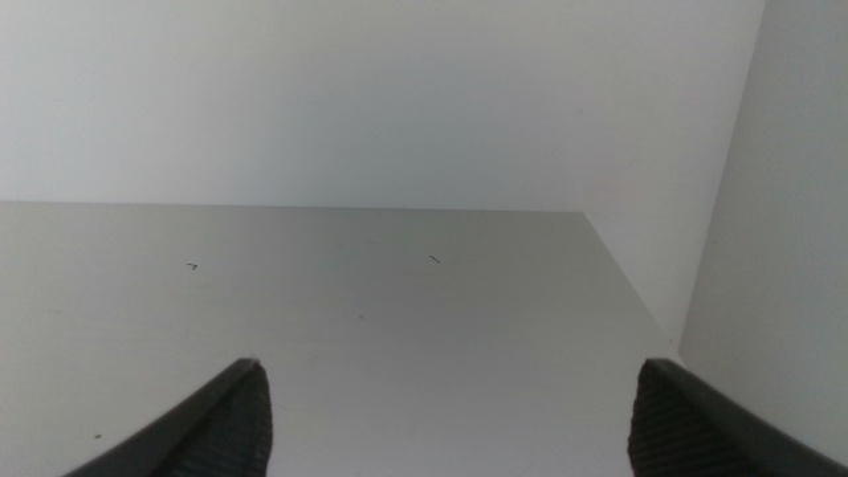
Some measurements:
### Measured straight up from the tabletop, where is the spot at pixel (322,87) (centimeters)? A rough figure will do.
13 centimetres

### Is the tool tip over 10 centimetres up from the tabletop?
yes

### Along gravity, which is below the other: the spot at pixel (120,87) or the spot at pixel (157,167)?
the spot at pixel (157,167)

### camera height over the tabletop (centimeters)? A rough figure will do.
25 centimetres

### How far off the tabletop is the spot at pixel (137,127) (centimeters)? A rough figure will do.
9 centimetres

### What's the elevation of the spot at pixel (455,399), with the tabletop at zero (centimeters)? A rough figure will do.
0 centimetres

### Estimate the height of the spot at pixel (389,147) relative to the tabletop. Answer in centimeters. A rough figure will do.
7 centimetres

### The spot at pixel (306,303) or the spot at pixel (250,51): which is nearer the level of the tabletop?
the spot at pixel (306,303)

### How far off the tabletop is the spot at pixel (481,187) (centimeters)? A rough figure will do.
3 centimetres

